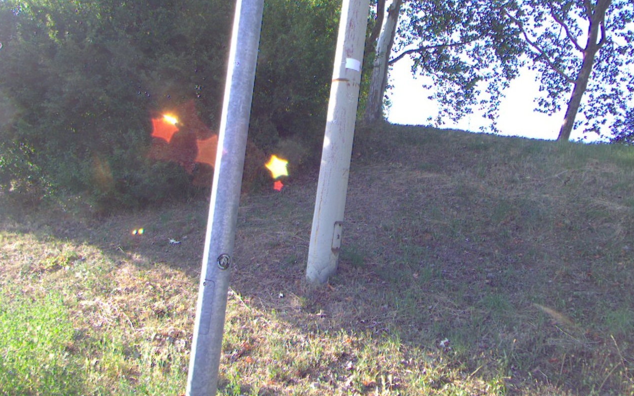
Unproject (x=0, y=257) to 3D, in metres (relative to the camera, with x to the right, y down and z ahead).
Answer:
(-4.60, 0.85, 7.49)

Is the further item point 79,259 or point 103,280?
point 79,259

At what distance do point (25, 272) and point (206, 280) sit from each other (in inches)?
105

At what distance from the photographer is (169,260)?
6745mm

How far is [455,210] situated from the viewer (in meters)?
7.95

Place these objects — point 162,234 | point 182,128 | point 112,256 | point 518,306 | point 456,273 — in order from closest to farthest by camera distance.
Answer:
point 518,306
point 456,273
point 112,256
point 162,234
point 182,128

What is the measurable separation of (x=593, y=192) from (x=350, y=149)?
5268mm

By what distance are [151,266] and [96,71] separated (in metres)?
4.41

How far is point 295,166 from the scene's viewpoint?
34.7ft

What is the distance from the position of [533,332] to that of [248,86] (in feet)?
10.9

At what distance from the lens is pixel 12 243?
8.25 metres

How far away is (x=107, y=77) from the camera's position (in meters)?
9.54

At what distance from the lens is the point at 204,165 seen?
30.4 ft

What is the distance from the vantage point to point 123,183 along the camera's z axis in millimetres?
9101

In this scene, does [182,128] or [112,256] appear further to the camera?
[182,128]

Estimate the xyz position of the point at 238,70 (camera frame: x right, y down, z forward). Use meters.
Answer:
(-0.43, -0.69, 2.86)

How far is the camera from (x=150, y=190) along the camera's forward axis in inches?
349

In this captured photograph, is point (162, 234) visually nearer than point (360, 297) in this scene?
No

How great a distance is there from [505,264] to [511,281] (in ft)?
1.60

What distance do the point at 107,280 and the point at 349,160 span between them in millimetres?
3414

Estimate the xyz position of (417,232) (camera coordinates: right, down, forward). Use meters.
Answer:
(1.48, 0.49, 7.10)

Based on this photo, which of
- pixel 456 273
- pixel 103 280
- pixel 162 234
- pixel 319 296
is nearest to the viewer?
pixel 319 296

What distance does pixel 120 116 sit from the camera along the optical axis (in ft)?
30.6
